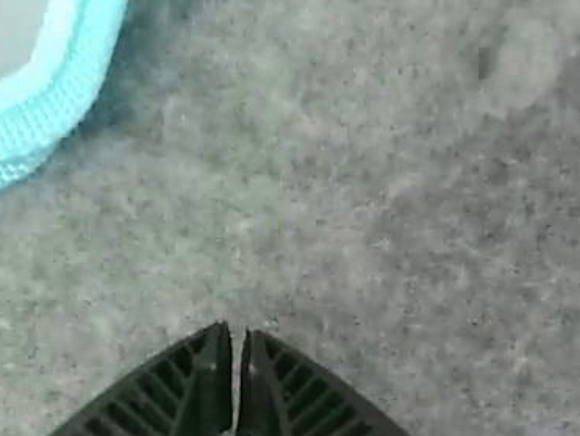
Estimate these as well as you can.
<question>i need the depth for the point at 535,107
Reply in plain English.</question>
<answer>Around 15.2 centimeters.</answer>
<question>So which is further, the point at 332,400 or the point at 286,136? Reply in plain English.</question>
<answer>The point at 286,136, by depth.</answer>
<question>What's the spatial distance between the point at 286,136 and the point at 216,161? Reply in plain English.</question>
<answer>Roughly 1.5 centimeters.</answer>
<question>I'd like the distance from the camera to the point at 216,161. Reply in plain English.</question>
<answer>14.1 centimeters.</answer>
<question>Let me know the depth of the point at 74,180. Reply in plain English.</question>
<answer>Roughly 13.8 centimeters from the viewpoint.</answer>
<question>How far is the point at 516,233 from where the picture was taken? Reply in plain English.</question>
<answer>The depth is 14.8 centimeters.</answer>
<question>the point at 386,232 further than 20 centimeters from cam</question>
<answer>No</answer>
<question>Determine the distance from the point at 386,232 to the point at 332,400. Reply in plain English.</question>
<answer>Looks like 4.5 centimeters.</answer>
